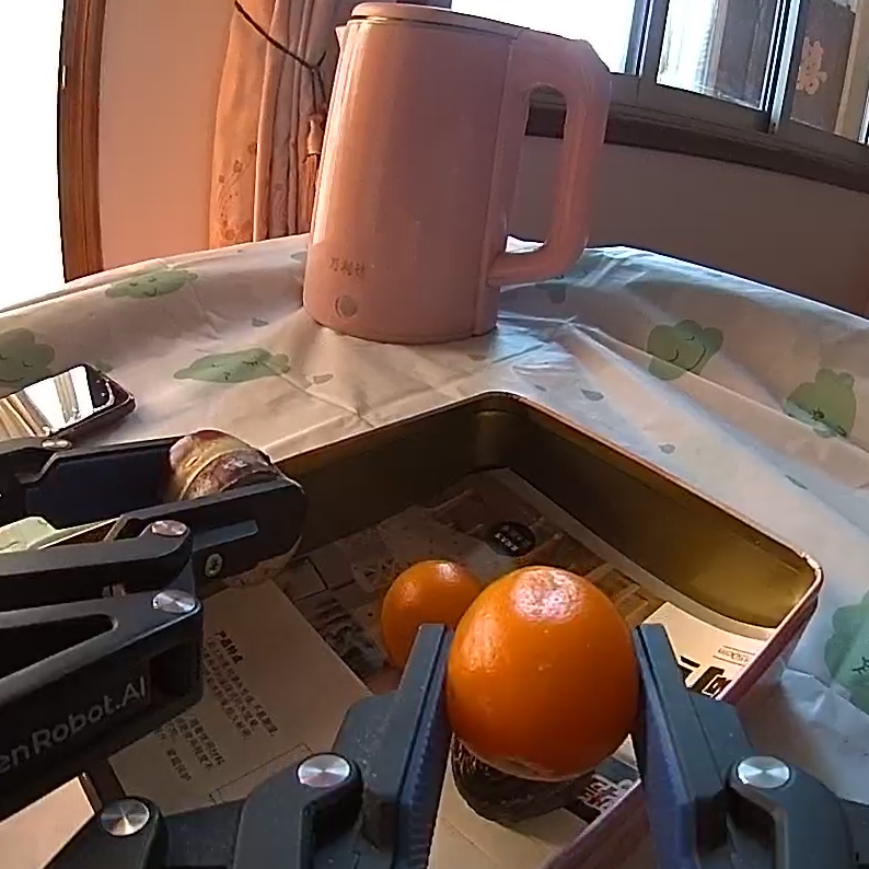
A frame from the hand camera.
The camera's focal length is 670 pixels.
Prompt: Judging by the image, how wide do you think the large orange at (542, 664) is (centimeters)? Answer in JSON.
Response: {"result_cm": 3.0}

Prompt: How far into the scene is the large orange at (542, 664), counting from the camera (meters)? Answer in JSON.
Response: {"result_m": 0.099}

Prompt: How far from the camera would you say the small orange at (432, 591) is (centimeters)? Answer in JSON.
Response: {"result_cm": 18.6}

